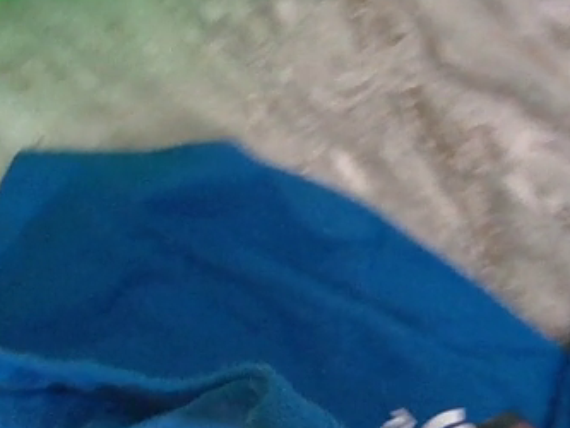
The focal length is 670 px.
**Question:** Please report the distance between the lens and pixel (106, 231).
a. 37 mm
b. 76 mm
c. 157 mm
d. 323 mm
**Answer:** d.

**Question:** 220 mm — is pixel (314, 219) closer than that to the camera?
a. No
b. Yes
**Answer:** a.

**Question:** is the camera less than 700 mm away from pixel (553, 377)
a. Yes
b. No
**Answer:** a.

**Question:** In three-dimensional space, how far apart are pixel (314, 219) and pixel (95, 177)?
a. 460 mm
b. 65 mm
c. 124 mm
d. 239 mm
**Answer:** c.

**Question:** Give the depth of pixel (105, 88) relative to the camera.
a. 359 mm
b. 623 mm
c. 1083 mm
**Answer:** a.

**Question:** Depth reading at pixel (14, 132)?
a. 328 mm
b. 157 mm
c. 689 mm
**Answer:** a.

